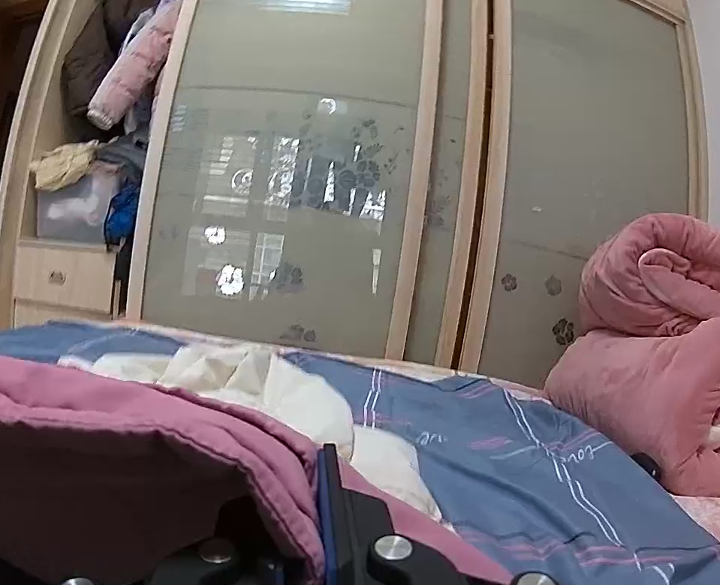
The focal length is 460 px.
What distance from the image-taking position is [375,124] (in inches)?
49.65

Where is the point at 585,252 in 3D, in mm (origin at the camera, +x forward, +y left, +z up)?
(1291, -689, 135)

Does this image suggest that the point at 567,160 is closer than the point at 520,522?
No

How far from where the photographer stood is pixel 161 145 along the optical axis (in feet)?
4.055

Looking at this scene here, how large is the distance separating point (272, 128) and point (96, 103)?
580 mm

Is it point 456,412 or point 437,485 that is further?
point 456,412

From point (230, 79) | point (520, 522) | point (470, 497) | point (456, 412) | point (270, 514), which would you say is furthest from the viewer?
point (230, 79)

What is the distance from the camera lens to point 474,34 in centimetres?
127.9

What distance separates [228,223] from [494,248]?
29.62 inches

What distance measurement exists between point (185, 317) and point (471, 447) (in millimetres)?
922

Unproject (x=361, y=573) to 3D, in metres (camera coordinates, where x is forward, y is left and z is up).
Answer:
(0.067, -0.001, -0.047)

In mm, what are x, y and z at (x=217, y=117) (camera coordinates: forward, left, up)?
(1244, 401, 522)

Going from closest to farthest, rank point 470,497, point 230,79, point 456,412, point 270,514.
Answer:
point 270,514
point 470,497
point 456,412
point 230,79

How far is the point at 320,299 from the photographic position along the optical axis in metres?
1.280

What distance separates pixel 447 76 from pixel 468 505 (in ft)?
3.990

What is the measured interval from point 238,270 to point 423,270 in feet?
1.710

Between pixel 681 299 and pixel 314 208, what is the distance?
94.8 centimetres

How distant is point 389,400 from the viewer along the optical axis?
852 mm

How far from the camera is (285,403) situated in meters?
0.464

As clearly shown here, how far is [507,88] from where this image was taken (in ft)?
4.138

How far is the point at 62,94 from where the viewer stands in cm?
135.9

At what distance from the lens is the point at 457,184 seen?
1300mm

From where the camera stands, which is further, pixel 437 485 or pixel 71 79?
pixel 71 79
